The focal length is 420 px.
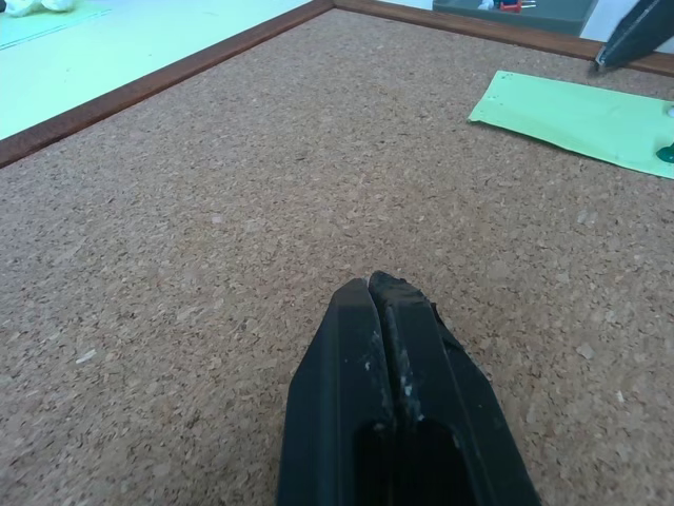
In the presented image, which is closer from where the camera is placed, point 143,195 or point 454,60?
point 143,195

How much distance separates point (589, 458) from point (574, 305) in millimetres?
38

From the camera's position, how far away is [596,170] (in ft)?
0.460

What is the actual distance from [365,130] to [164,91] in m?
0.108

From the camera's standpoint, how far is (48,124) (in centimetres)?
18.3

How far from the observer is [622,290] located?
108mm

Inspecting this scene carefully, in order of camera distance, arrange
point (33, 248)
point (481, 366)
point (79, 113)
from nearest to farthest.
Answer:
point (481, 366)
point (33, 248)
point (79, 113)

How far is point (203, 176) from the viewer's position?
15.1cm

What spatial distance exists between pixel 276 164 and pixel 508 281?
0.295ft

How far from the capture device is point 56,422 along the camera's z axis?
94 mm

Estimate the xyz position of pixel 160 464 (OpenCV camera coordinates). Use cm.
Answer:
(-3.7, 4.4, 8.6)

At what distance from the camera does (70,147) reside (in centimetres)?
17.2

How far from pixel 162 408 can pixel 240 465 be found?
23mm

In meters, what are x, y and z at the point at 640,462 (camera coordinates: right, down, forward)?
(0.061, 0.041, 0.081)

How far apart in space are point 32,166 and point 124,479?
0.139m

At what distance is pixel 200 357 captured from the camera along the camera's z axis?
0.102m

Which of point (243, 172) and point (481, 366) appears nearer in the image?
point (481, 366)

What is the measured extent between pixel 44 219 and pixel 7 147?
59 millimetres

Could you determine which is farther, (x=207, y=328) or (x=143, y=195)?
(x=143, y=195)

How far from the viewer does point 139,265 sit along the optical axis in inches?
4.87

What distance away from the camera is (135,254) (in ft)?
0.416

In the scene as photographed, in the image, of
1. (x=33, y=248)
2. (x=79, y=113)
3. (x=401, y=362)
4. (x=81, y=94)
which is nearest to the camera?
(x=401, y=362)

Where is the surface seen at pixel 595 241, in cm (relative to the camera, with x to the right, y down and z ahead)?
(7.5, -0.4, 11.9)
